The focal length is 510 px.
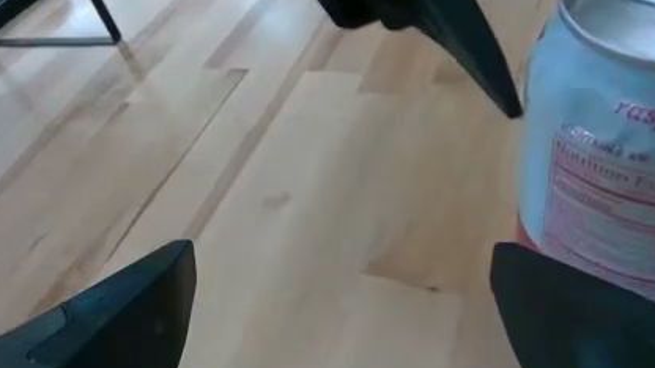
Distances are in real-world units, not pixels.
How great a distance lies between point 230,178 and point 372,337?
125 mm

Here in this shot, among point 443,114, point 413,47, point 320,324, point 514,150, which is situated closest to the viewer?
point 320,324

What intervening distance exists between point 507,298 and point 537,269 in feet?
0.039

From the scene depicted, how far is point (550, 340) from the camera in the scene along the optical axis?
88 mm

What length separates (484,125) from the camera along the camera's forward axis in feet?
0.888

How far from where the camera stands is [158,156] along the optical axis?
31.2 centimetres

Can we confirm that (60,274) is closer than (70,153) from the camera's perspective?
Yes

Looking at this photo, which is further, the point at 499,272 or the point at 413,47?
the point at 413,47

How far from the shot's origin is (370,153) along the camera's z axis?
0.898 feet

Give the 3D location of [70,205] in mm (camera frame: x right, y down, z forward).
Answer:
(-156, 13, 298)

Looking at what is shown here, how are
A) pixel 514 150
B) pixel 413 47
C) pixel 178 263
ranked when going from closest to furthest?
pixel 178 263
pixel 514 150
pixel 413 47

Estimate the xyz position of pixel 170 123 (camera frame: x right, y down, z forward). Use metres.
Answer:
(-0.105, -0.041, 0.335)

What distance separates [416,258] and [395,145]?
0.074m

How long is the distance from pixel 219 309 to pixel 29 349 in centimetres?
17.0

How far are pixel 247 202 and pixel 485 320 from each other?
13.1 cm

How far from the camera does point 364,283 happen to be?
0.720 ft

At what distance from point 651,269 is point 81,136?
0.339 meters

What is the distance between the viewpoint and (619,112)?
0.109m

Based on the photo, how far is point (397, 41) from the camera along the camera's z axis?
0.341 m

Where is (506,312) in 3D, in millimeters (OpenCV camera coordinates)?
(35, 25, 102)

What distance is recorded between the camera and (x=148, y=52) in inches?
16.20

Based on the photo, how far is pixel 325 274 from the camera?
227mm

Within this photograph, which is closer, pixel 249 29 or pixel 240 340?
pixel 240 340
